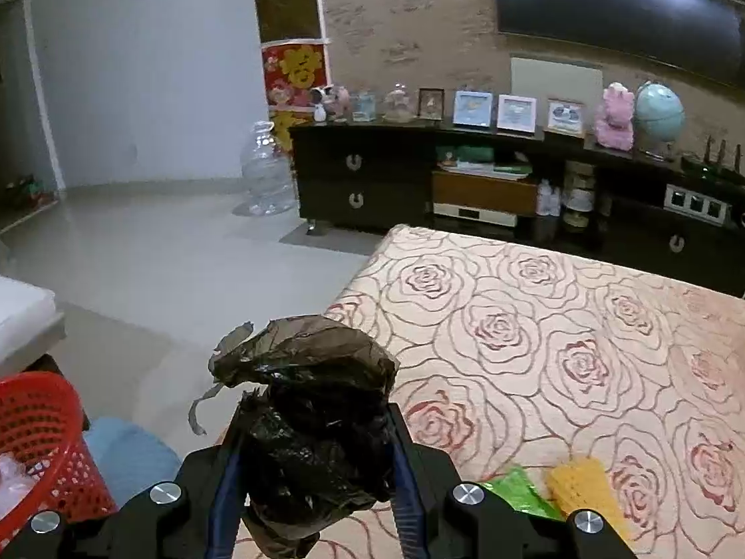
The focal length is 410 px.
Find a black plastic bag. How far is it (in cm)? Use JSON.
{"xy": [315, 454], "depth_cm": 10.0}
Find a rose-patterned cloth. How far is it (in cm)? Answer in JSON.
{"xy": [533, 358], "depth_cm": 34.7}
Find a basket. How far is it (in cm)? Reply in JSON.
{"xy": [27, 415], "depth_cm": 31.1}
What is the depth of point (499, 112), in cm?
108.8
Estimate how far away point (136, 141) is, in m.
2.389
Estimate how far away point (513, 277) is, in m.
0.469
